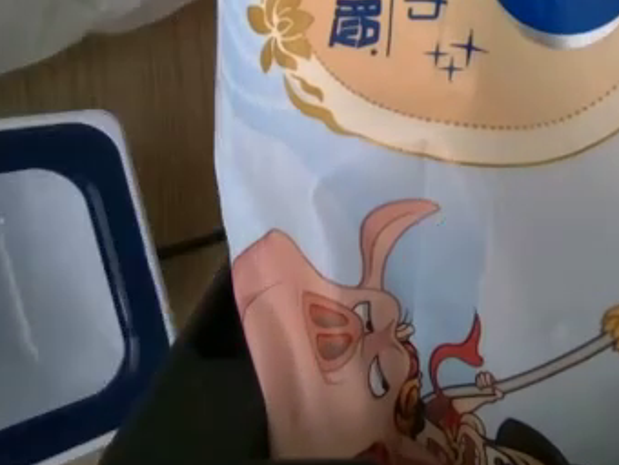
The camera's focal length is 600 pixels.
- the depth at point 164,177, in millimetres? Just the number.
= 275
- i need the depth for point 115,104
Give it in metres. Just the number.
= 0.266
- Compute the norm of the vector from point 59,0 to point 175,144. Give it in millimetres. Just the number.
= 76
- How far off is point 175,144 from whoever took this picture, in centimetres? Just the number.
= 28.1
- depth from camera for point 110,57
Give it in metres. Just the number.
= 0.266
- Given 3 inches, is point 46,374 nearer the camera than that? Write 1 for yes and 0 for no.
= 0
